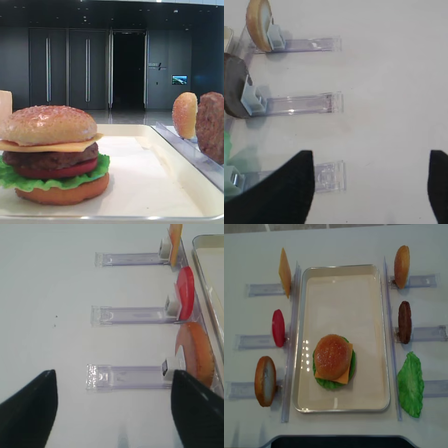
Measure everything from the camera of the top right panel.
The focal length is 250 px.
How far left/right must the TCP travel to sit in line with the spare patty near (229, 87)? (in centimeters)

18.3 left

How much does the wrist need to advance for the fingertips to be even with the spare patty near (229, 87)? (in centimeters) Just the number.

21.3

